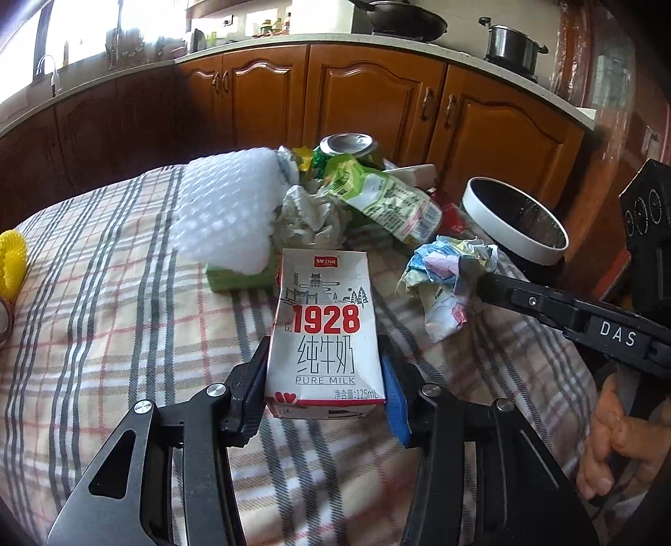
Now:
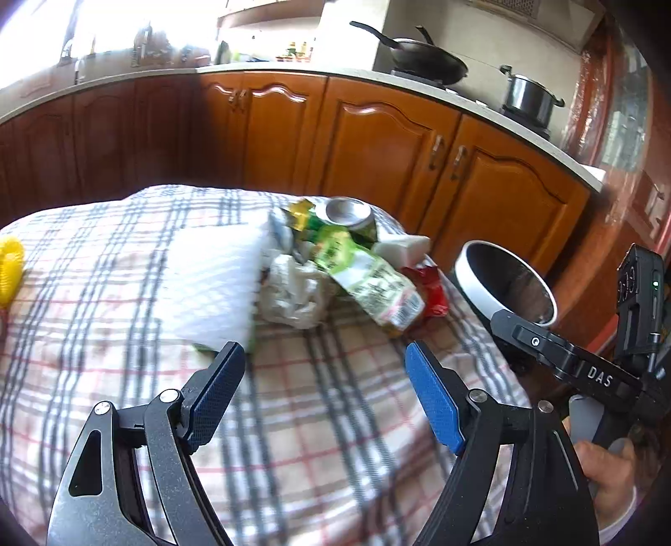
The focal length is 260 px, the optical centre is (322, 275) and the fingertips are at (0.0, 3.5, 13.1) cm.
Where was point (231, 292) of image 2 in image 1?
[248, 212]
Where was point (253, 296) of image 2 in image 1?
[270, 216]
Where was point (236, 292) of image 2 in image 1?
[253, 211]
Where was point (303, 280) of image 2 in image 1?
[317, 208]
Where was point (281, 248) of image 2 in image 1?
[290, 184]
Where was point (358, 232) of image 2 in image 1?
[365, 158]
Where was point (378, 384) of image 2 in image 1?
[408, 304]
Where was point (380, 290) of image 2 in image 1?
[395, 208]
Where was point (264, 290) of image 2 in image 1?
[279, 223]
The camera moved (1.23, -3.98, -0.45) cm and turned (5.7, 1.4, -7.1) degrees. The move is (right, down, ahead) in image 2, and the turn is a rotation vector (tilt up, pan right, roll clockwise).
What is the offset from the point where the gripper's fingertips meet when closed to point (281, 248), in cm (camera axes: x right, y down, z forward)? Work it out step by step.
Match in image 1: (290, 184)
Lens distortion: too large to triangulate
Depth by eye ≈ 23.6 cm
Right of the camera = (x - centre x) · depth / focal length = (281 - 322) · 23.6 / 260 = -3.7 cm
Down from the camera = (y - centre y) · depth / focal length = (248 - 275) · 23.6 / 260 = -2.5 cm
From the fingertips = (right, down, depth) - fingertips = (-3.7, -2.5, 23.6) - (0.0, 3.5, 13.1) = (-3.7, -6.0, 10.5) cm
If I closed now, would that point be between the fingertips? no
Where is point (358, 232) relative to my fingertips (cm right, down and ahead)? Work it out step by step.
Match in image 1: (365, 158)
Lens distortion: too large to triangulate
Depth by eye ≈ 23.5 cm
Right of the camera = (x - centre x) · depth / focal length = (358 - 322) · 23.5 / 260 = 3.3 cm
Down from the camera = (y - centre y) · depth / focal length = (232 - 275) · 23.5 / 260 = -3.9 cm
From the fingertips = (right, down, depth) - fingertips = (3.3, -3.9, 23.5) - (0.0, 3.5, 13.1) = (3.3, -7.4, 10.4) cm
If I closed now, would that point be between the fingertips? no
